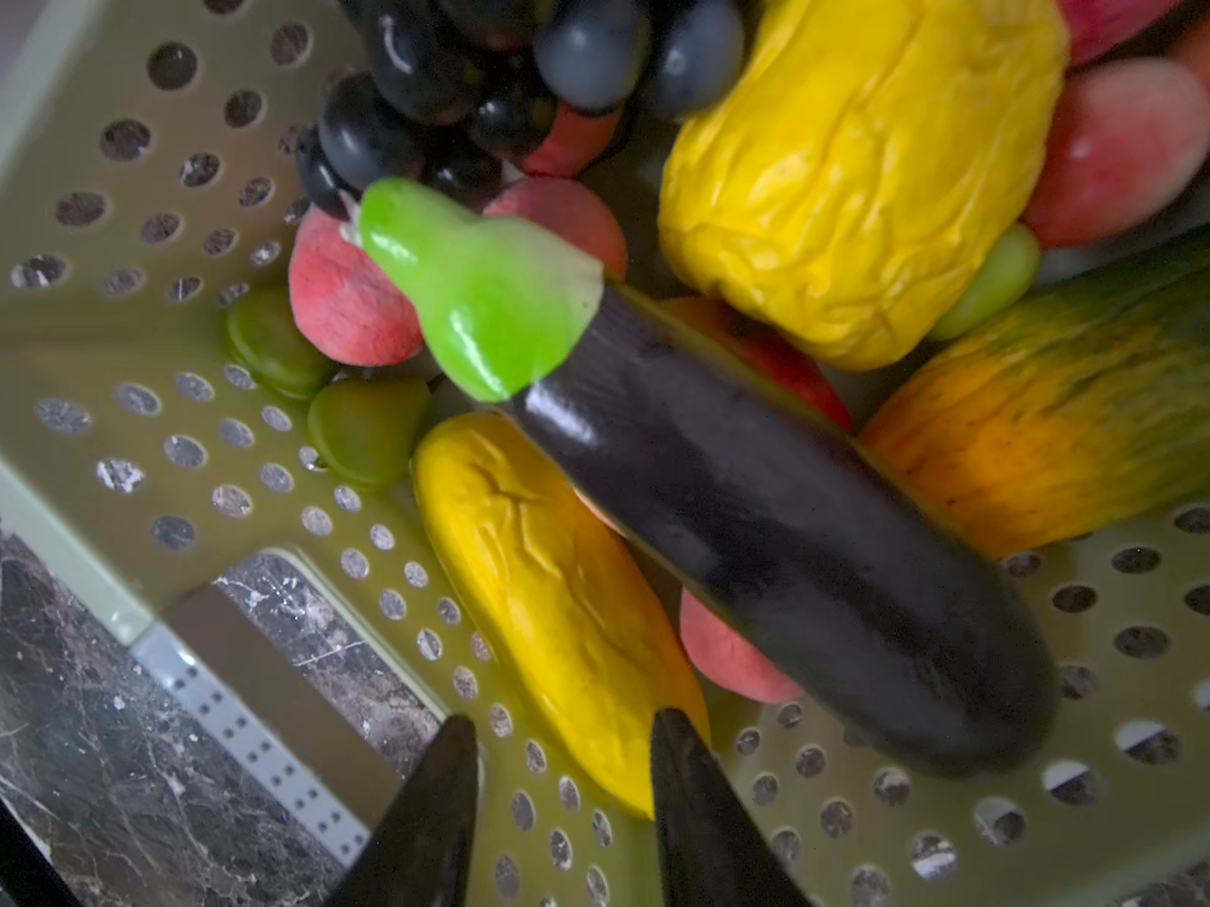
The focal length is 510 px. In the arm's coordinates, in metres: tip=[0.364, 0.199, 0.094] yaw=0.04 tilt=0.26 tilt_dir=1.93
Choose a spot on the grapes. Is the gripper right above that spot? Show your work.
Grapes: at (513, 95)
Going straight down, the gripper lands at: (569, 627)
Gap right in the image: about -0.009 m
Gap up in the image: about 0.106 m
Image right, in the arm's axes = (cos(yaw), sin(yaw)) = (cos(0.04), sin(0.04)) = (0.999, 0.040)
Image up, in the arm's axes = (-sin(yaw), cos(yaw)) = (-0.040, 0.999)
Move = gap right * image right + gap up * image up = -0.009 * (0.999, 0.040) + 0.106 * (-0.040, 0.999) = (-0.013, 0.106) m
Target = tip + move = (0.364, 0.199) + (-0.013, 0.106) = (0.351, 0.305) m
Length of the move = sqrt((-0.013)^2 + 0.106^2) = 0.107 m
Lined up (within 0.02 m)? 0.107 >= 0.02, so no
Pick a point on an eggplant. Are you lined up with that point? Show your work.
Eggplant: at (780, 533)
Going straight down, the gripper lands at: (569, 627)
Gap right in the image: about 0.039 m
Gap up in the image: about 0.035 m
Image right, in the arm's axes = (cos(yaw), sin(yaw)) = (cos(0.04), sin(0.04)) = (0.999, 0.040)
Image up, in the arm's axes = (-sin(yaw), cos(yaw)) = (-0.040, 0.999)
Move = gap right * image right + gap up * image up = 0.039 * (0.999, 0.040) + 0.035 * (-0.040, 0.999) = (0.038, 0.037) m
Target = tip + move = (0.364, 0.199) + (0.038, 0.037) = (0.402, 0.236) m
Length of the move = sqrt(0.038^2 + 0.037^2) = 0.053 m
Lined up (within 0.02 m)? 0.053 >= 0.02, so no
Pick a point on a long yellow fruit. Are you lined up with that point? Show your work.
Long yellow fruit: at (546, 598)
Going straight down, the gripper lands at: (569, 627)
Gap right in the image: about -0.006 m
Gap up in the image: about 0.006 m
Image right, in the arm's axes = (cos(yaw), sin(yaw)) = (cos(0.04), sin(0.04)) = (0.999, 0.040)
Image up, in the arm's axes = (-sin(yaw), cos(yaw)) = (-0.040, 0.999)
Move = gap right * image right + gap up * image up = -0.006 * (0.999, 0.040) + 0.006 * (-0.040, 0.999) = (-0.006, 0.006) m
Target = tip + move = (0.364, 0.199) + (-0.006, 0.006) = (0.358, 0.205) m
Length of the move = sqrt((-0.006)^2 + 0.006^2) = 0.008 m
Lined up (within 0.02 m)? 0.008 < 0.02, so yes
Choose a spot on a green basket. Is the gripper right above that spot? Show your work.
Green basket: at (73, 439)
Going straight down, the gripper lands at: (569, 627)
Gap right in the image: about -0.104 m
Gap up in the image: about 0.048 m
Image right, in the arm's axes = (cos(yaw), sin(yaw)) = (cos(0.04), sin(0.04)) = (0.999, 0.040)
Image up, in the arm's axes = (-sin(yaw), cos(yaw)) = (-0.040, 0.999)
Move = gap right * image right + gap up * image up = -0.104 * (0.999, 0.040) + 0.048 * (-0.040, 0.999) = (-0.106, 0.044) m
Target = tip + move = (0.364, 0.199) + (-0.106, 0.044) = (0.258, 0.243) m
Length of the move = sqrt((-0.106)^2 + 0.044^2) = 0.115 m
Lined up (within 0.02 m)? 0.115 >= 0.02, so no
